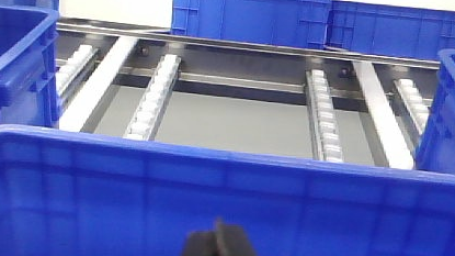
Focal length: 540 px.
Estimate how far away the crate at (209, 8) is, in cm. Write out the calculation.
Physical span ≈ 39.3 cm
Edge pixels: (173, 5), (327, 21)
Span in pixels = √((327 − 173)² + (21 − 5)²) = 155 px
Distance from the camera = focal length × physical span / span in pixels = 540 × 39.3 / 155 = 136.9 cm
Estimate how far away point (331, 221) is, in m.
0.464
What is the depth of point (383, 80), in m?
1.029
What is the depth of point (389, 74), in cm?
103.1
